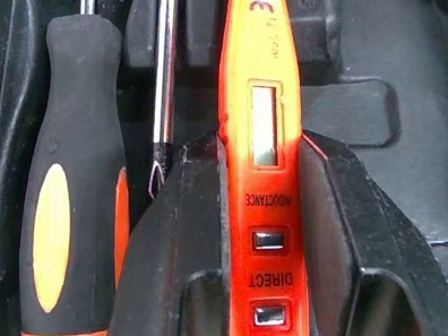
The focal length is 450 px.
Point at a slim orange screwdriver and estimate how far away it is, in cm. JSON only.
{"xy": [258, 122], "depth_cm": 9.2}
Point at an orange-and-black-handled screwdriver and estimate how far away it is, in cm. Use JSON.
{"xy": [75, 224], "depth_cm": 9.5}
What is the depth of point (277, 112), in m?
0.094
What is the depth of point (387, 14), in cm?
13.0
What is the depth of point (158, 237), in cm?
6.5
